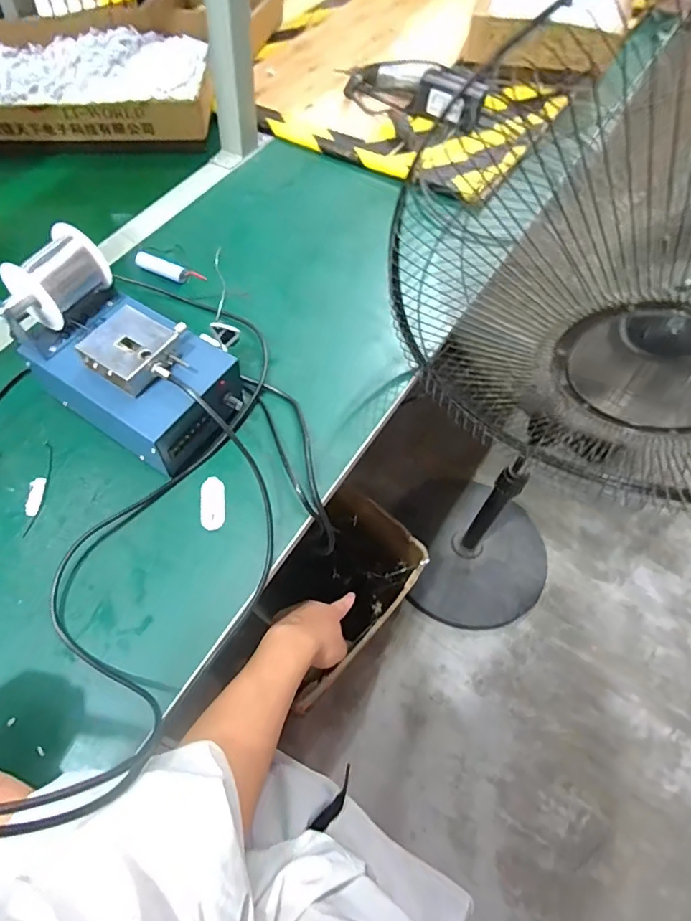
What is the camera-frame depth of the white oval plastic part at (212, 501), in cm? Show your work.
Edges: (212, 476), (212, 531)
True size across the view ≈ 5.1 cm
Size in the image = 531 - 476 = 55 px
Focal length ≈ 490 px
Depth = focal length · true size / size in the image = 490 · 5.1 / 55 = 45.4 cm
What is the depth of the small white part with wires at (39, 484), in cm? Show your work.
Edges: (50, 443), (23, 538)
True size across the view ≈ 9.5 cm
Size in the image = √((50 - 23)² + (538 - 443)²) = 99 px
Depth = focal length · true size / size in the image = 490 · 9.5 / 99 = 47.0 cm
